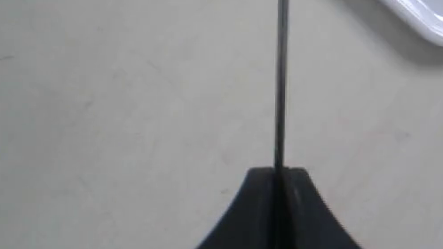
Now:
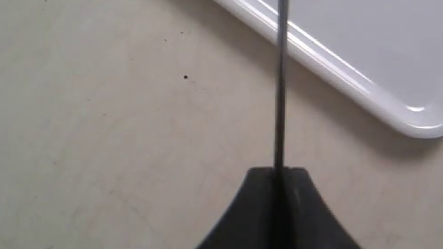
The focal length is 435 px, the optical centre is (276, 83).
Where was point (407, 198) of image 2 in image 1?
[422, 103]
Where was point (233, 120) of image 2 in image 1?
[265, 10]
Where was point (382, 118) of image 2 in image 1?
[409, 24]
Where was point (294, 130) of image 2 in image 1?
[321, 26]
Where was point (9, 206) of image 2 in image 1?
[57, 62]
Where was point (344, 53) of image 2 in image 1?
out of view
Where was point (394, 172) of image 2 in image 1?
[414, 77]
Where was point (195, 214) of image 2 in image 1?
[222, 91]
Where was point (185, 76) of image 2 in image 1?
out of view
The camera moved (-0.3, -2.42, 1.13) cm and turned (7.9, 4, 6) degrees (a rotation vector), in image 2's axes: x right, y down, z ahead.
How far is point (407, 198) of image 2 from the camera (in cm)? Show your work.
Same point in image 1: (422, 103)
Lens distortion: small
With the camera's turn undone = (422, 103) rotated by (-7.9, -4, -6) degrees = (395, 149)
Disparity in y = 149 − 198 = -49 px
Pixels from centre = 149 − 83 = 66 px
Depth = (focal length × move down − pixels from centre × move ahead) / disparity = (435 × (-2.42) − 66 × 1.13) / (-49) = (-1052.7 − 74.58) / (-49) = -1127.28 / (-49) = 23.0 cm
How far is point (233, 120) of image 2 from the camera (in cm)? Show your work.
Same point in image 1: (265, 10)
Lens distortion: small
With the camera's turn undone = (265, 10) rotated by (-7.9, -4, -6) degrees = (230, 73)
Disparity in y = 73 − 120 = -47 px
Pixels from centre = 73 − 83 = -10 px
Depth = (focal length × move down − pixels from centre × move ahead) / disparity = (435 × (-2.42) − (-10) × 1.13) / (-47) = (-1052.7 − (-11.3)) / (-47) = -1041.4 / (-47) = 22.2 cm
